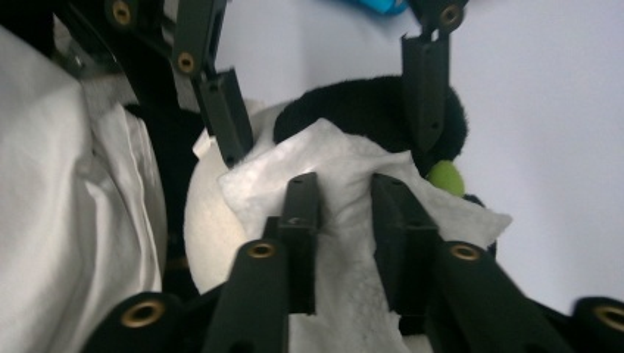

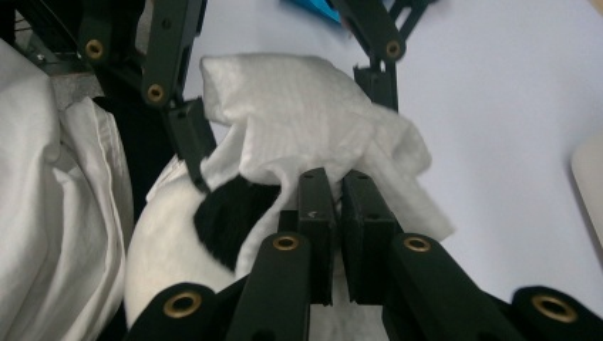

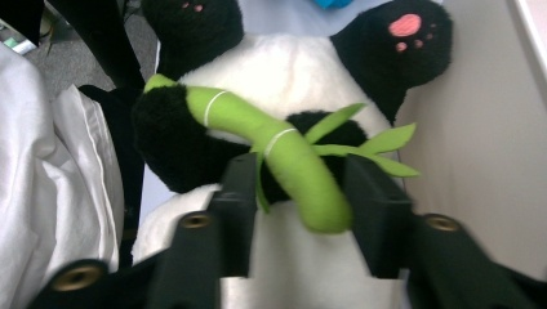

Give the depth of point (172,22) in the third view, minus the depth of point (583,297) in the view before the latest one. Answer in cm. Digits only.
-8.0
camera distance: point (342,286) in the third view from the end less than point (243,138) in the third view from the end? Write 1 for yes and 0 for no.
1
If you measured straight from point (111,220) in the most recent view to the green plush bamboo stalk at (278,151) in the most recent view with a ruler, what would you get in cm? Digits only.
26.1
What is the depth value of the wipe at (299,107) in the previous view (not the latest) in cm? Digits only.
11.1
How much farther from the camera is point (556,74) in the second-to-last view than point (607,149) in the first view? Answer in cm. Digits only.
7.8
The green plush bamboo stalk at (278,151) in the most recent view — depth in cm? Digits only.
11.5
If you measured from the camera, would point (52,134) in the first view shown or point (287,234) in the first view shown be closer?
point (287,234) in the first view shown
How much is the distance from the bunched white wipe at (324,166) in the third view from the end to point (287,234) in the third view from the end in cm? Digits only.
3.3
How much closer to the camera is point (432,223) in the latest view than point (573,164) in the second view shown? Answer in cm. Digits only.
20.0
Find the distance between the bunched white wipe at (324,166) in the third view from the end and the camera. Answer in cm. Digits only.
9.6
